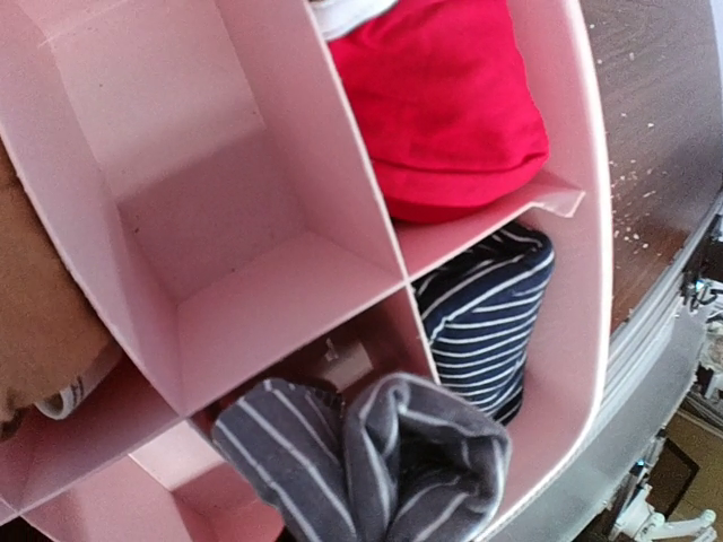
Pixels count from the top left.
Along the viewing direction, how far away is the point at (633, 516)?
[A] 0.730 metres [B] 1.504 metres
[A]
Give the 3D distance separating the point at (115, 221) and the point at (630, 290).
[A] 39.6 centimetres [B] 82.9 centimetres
[A]
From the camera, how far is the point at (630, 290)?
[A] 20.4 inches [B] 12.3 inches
[B]
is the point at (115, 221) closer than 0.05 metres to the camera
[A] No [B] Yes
[A]
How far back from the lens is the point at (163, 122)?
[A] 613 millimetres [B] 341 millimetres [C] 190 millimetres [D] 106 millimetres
[D]
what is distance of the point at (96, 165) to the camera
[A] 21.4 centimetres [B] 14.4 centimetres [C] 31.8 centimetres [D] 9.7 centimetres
[D]
